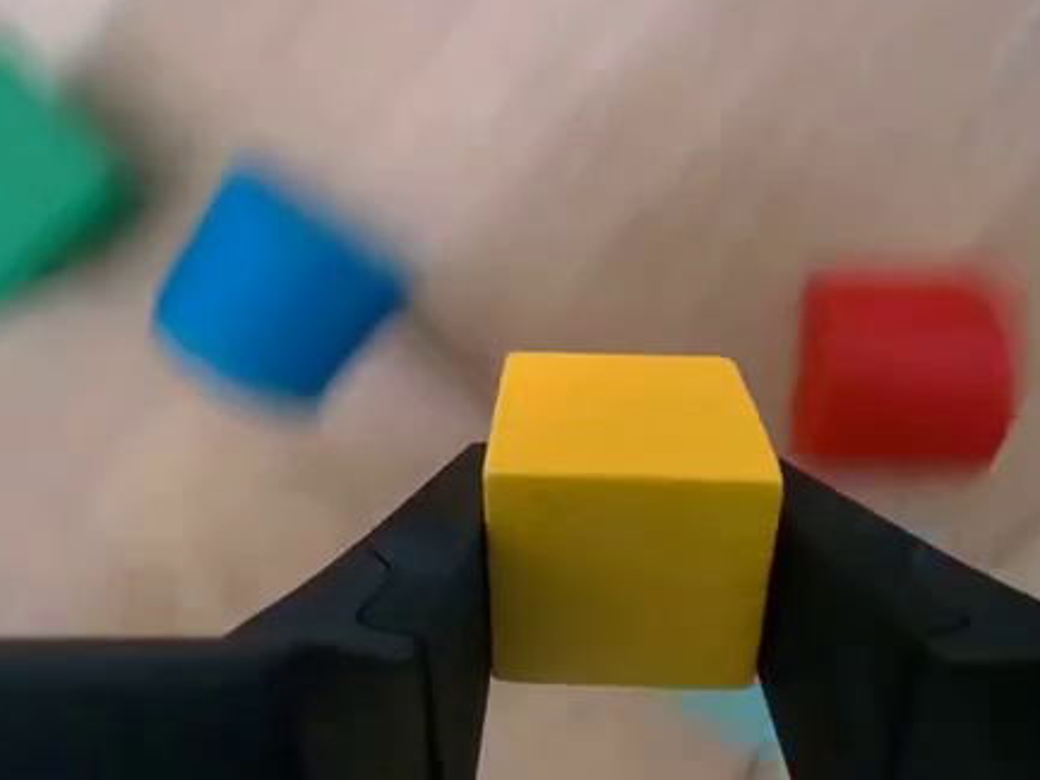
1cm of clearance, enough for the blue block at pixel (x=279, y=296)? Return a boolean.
false

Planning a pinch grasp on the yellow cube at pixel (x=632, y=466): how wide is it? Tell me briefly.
3.0cm or so.

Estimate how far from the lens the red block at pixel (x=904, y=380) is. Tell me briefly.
Maybe 12.3cm.

